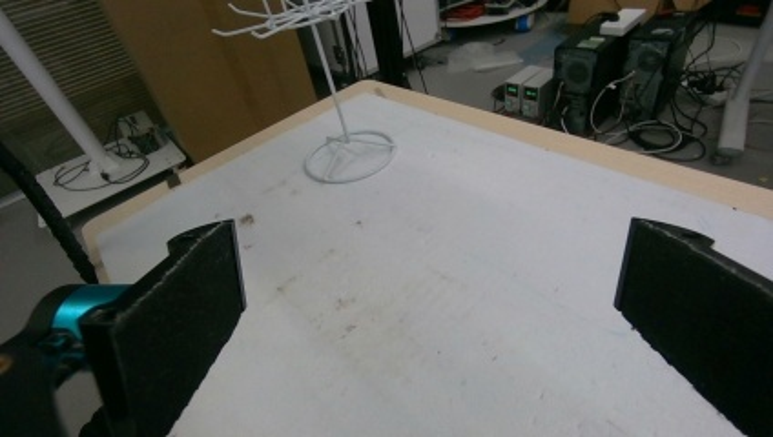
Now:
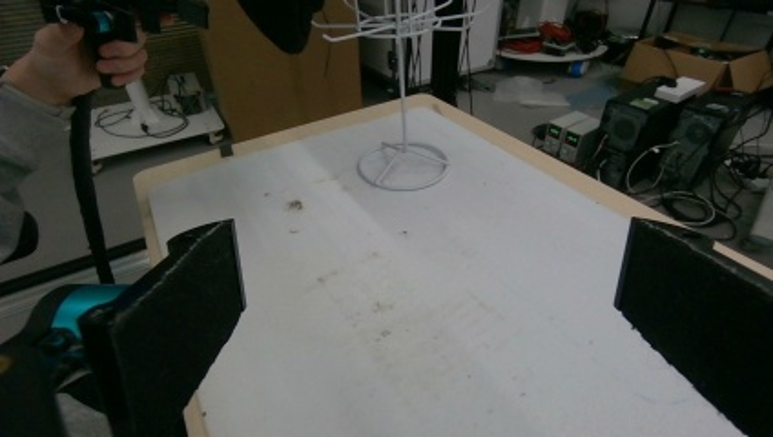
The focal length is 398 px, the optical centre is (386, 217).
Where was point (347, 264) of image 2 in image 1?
[305, 268]
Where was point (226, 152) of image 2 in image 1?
[174, 181]
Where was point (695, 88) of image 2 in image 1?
[637, 17]
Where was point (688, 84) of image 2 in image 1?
[629, 15]
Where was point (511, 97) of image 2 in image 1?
[464, 65]
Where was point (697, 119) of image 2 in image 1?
[645, 47]
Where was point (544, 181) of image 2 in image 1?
[491, 140]
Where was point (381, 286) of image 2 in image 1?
[342, 282]
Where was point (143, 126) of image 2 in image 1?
[103, 175]
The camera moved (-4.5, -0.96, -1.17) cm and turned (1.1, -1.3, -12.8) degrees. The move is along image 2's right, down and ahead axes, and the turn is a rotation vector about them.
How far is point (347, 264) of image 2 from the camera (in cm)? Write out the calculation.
In image 1: (305, 268)
Lens distortion: small
With the camera's turn undone = (305, 268) rotated by (-1.1, 1.3, 12.8) degrees = (304, 257)
Disparity in x = 304 - 347 = -43 px
Pixels from centre = 304 - 386 = -82 px
Depth = (focal length * move right - pixels from centre * move ahead) / disparity = (398 * (-4.5) - (-82) * (-1.17)) / (-43) = (-1791 - 95.94) / (-43) = -1886.94 / (-43) = 43.9 cm
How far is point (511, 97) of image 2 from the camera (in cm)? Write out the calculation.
In image 1: (464, 65)
Lens distortion: small
With the camera's turn undone = (464, 65) rotated by (-1.1, 1.3, 12.8) degrees = (504, 95)
Disparity in x = 504 - 511 = -7 px, too small to triangulate
Depth ≈ 258.3 cm
